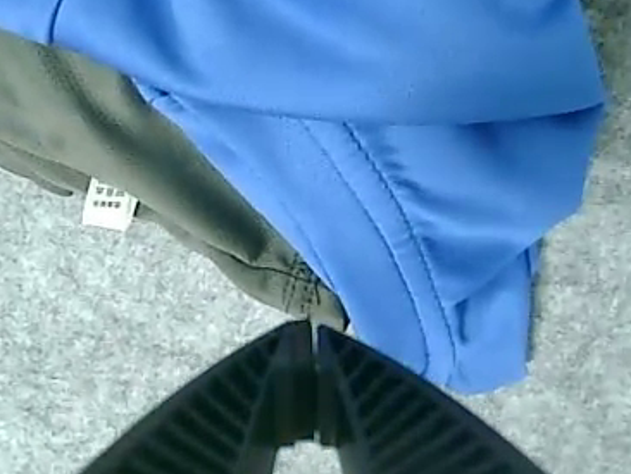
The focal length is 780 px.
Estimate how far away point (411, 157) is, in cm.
18.0
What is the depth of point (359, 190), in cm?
18.3
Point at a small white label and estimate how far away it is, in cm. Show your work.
Position in the image: (111, 207)
Edges: (87, 201), (133, 212)
Size in the image = √((133 − 87)² + (212 − 201)²) = 47 px
Physical size ≈ 1.5 cm
Depth = focal length × physical size ÷ size in the image = 780 × 1.5 ÷ 47 = 24.9 cm
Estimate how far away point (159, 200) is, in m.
0.213
